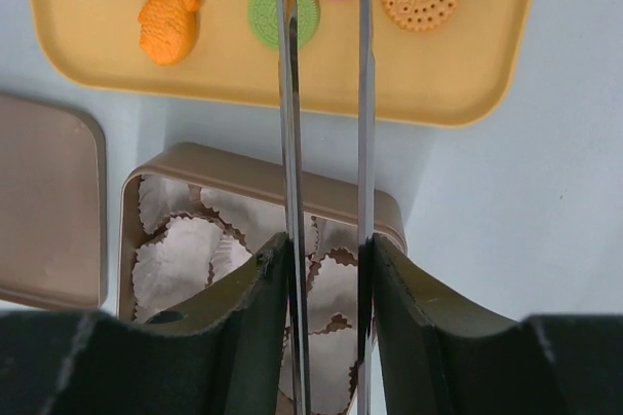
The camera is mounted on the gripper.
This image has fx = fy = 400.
Please say distance from gripper finger tip until the orange cookie at pixel column 167, row 19.
Options: 4.9 inches | 3.3 inches | 7.2 inches
=> 7.2 inches
What's the spacing between the jaw tips and the yellow tray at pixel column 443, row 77?
Options: 6.2 inches | 3.2 inches
=> 6.2 inches
